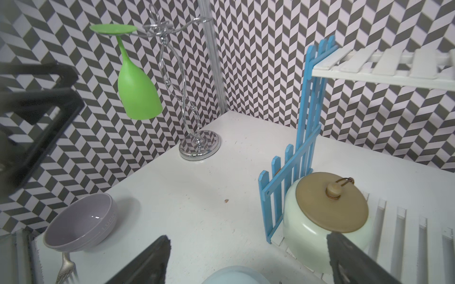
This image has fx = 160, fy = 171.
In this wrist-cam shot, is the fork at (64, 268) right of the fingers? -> No
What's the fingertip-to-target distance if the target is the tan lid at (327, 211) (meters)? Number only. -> 0.183
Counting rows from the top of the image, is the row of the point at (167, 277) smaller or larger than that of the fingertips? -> Larger
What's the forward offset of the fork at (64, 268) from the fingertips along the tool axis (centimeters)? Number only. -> 11.7
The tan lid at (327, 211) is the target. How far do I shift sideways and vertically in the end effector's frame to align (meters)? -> right 0.121 / down 0.089
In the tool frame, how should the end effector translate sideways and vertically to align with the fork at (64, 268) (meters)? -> left 0.350 / down 0.249
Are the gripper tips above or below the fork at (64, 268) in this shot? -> Above
